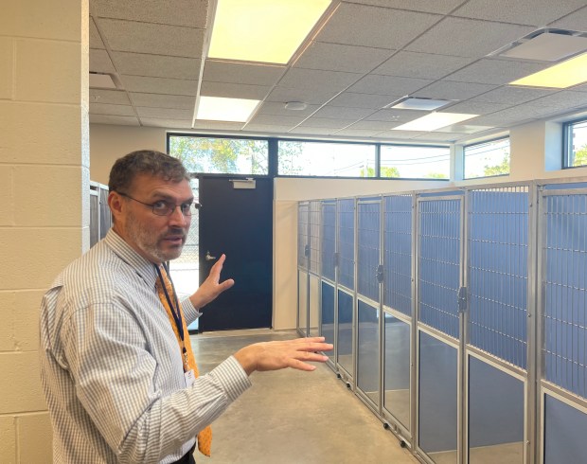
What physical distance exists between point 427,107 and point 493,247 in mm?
2847

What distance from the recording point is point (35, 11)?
1516 millimetres

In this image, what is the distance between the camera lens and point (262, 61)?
327 centimetres

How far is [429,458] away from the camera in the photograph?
107 inches

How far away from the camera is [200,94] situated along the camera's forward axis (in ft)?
13.5

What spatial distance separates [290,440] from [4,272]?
2351 mm

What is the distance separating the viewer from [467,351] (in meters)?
2.34

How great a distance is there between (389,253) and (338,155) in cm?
347

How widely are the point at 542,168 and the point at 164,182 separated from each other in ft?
17.2

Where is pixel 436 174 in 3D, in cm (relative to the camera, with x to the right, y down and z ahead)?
(229, -91, 688)

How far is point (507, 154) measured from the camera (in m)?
5.88

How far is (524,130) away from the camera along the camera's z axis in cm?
538

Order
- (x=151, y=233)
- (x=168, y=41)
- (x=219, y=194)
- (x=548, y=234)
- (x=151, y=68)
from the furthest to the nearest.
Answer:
(x=219, y=194)
(x=151, y=68)
(x=168, y=41)
(x=548, y=234)
(x=151, y=233)

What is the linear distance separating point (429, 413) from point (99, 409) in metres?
2.42

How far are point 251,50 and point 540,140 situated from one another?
3.86 metres

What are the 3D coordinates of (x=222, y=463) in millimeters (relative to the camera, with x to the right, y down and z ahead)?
(-466, 1529, 2850)

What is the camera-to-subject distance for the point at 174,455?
1.24m

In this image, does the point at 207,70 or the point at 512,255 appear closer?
the point at 512,255

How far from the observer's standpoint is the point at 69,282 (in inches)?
38.4

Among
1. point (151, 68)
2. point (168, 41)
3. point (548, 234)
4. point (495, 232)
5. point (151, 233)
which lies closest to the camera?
point (151, 233)

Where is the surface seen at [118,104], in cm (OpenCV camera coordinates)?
(-180, -132, 446)

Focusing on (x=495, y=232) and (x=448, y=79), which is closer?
(x=495, y=232)

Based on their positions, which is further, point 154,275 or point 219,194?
point 219,194
